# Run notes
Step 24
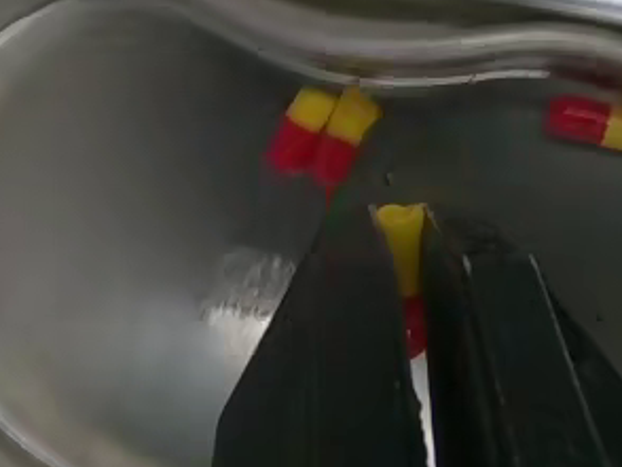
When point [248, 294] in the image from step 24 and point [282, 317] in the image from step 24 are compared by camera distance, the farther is point [248, 294] in the image from step 24.
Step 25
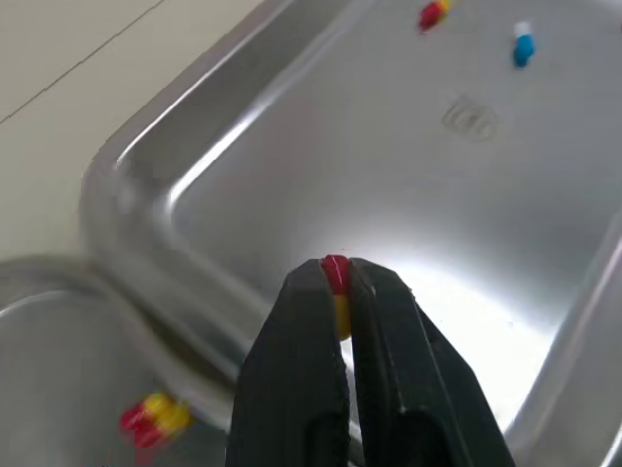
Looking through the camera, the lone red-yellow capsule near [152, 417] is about 6 inches away.
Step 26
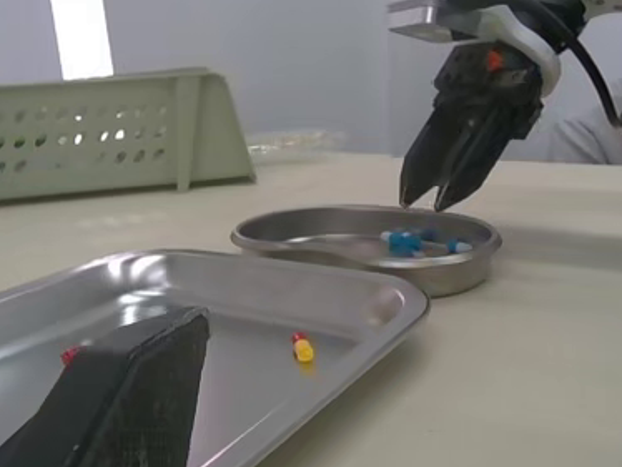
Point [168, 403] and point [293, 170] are 28 inches apart.
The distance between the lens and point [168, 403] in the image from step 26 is 3 inches.
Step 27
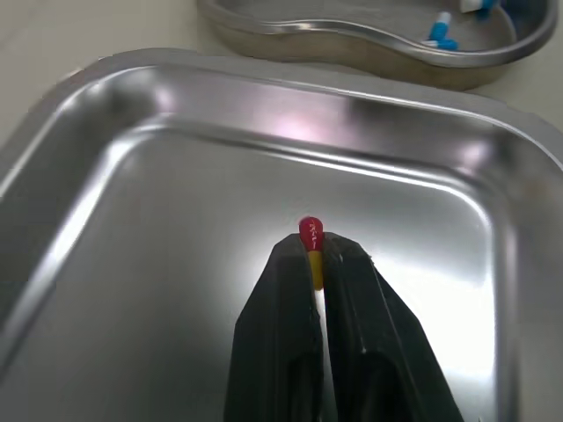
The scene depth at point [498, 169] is 5 inches.
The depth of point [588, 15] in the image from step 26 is 16 inches.
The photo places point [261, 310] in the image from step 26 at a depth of 14 inches.
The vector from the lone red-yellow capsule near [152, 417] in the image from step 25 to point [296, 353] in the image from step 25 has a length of 4 inches.
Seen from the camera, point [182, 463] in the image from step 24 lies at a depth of 7 inches.
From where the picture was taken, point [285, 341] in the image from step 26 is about 12 inches away.
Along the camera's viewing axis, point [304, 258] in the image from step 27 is 3 inches out.
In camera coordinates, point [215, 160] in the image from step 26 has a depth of 28 inches.
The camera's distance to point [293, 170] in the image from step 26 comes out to 31 inches.
